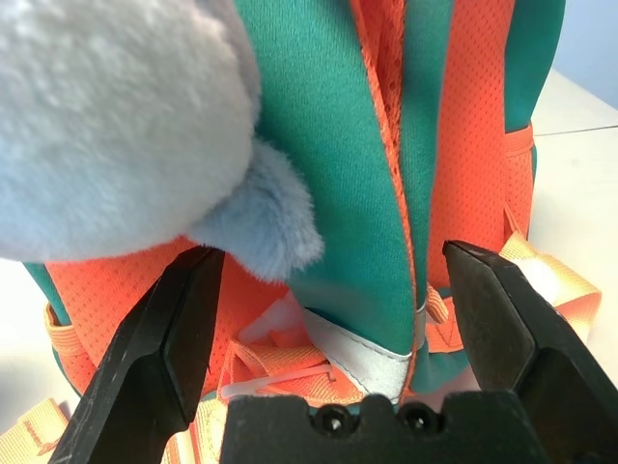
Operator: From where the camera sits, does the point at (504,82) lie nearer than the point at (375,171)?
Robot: No.
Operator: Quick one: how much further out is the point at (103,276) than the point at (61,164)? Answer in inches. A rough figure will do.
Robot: 4 inches.
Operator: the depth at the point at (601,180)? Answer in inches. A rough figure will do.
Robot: 13 inches.
